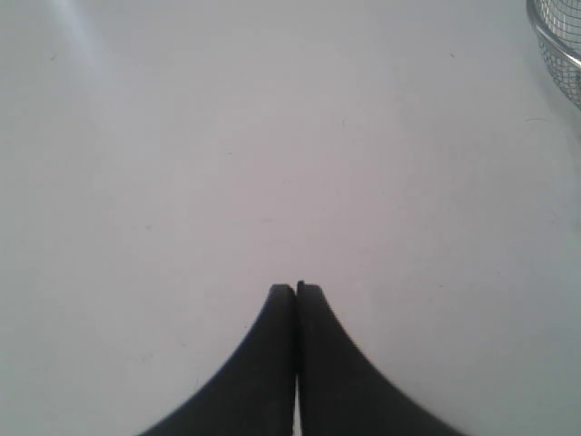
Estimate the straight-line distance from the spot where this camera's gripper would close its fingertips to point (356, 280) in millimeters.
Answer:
127

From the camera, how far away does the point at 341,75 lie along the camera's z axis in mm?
366

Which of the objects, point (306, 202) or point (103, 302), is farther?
point (306, 202)

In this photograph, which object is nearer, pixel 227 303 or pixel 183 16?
pixel 227 303

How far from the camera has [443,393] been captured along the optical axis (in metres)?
0.201

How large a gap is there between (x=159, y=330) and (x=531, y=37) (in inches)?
14.49

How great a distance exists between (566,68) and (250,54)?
0.244 m

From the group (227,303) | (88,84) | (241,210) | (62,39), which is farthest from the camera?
(62,39)

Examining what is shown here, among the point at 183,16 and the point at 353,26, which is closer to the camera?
the point at 353,26

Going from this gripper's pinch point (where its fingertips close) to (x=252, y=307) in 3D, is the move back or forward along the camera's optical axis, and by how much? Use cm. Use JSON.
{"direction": "forward", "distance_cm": 11.6}

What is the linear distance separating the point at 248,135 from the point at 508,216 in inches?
7.08

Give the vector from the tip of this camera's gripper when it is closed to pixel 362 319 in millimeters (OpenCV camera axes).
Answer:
(35, 30, 107)

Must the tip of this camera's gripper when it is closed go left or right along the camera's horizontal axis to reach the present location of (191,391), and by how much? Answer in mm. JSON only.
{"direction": "left", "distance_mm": 48}

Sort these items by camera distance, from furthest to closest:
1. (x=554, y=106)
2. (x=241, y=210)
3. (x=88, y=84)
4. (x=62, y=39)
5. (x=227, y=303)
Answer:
(x=62, y=39)
(x=88, y=84)
(x=554, y=106)
(x=241, y=210)
(x=227, y=303)

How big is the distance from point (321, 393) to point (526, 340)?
18.2cm

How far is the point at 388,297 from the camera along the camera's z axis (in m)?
0.233

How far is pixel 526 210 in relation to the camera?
10.35 inches

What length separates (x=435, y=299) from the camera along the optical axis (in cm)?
23.0

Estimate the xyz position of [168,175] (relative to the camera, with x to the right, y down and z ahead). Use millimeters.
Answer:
(-83, -15, 306)

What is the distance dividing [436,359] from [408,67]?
240mm

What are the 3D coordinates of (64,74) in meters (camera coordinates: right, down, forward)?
(-0.200, -0.109, 0.403)

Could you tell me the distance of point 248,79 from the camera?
0.375 m

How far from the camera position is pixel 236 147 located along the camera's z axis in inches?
12.59

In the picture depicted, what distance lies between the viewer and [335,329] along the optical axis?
92 millimetres

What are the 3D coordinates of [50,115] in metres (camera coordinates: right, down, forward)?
(-0.192, -0.066, 0.363)

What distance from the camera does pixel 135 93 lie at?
375 millimetres

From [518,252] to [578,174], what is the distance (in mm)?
76
